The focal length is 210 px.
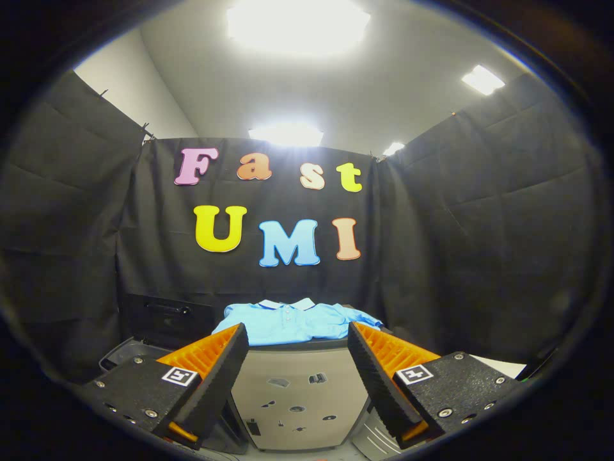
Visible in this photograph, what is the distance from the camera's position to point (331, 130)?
9.117 feet

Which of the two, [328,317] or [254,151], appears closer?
[328,317]

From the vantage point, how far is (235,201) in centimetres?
124.1

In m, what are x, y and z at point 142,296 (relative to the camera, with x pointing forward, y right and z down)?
(0.515, -0.560, 0.248)

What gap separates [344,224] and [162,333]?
1.179m

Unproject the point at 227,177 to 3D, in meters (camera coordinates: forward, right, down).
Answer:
(1.262, -0.516, -0.400)

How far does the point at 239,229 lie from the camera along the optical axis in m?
1.201

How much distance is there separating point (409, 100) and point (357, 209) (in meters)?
2.081

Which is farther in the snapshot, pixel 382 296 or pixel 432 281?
pixel 382 296

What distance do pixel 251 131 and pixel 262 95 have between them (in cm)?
74.3

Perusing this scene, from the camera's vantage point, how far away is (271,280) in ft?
3.782

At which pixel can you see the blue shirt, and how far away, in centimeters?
[297,321], 46.1 centimeters

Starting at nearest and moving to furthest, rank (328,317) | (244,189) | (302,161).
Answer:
(328,317) → (244,189) → (302,161)

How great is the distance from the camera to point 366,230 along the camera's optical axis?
1325mm

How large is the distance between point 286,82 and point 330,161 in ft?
4.783

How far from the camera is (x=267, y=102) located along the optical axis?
2.164 meters

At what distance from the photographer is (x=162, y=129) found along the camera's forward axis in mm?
1529

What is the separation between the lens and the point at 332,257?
1246 millimetres
